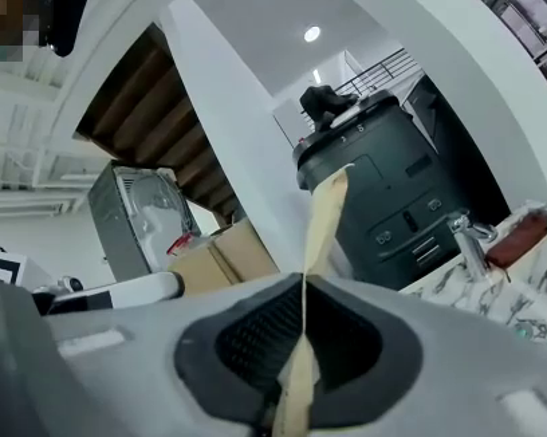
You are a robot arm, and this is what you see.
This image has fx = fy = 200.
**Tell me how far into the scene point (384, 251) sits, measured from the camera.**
From the lens, point (384, 251) is about 70.9 centimetres away.

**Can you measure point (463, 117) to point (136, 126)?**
In the real scene, point (463, 117) and point (136, 126) are separated by 244.6 centimetres, point to point.

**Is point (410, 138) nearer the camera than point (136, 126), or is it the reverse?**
Looking at point (410, 138) and point (136, 126), what sits nearer the lens is point (410, 138).

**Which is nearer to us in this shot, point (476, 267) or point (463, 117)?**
Weighing point (476, 267) against point (463, 117) for camera distance, the nearer is point (476, 267).

